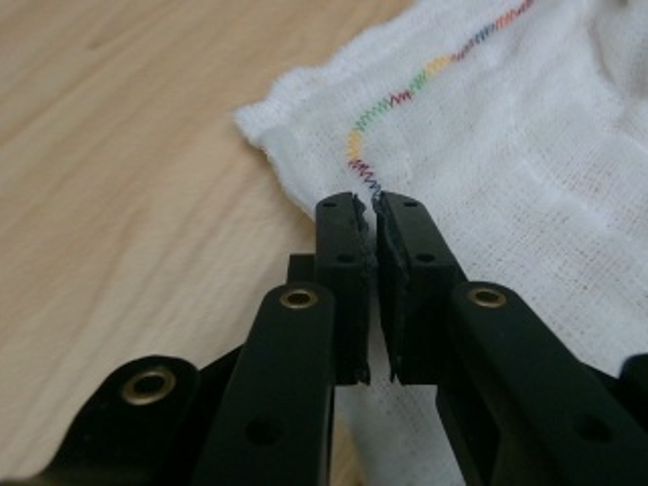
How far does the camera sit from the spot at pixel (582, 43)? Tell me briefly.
Roughly 0.150m from the viewpoint.
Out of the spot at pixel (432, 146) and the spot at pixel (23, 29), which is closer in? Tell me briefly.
Going with the spot at pixel (432, 146).
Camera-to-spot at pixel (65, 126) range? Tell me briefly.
Roughly 0.147m from the viewpoint.
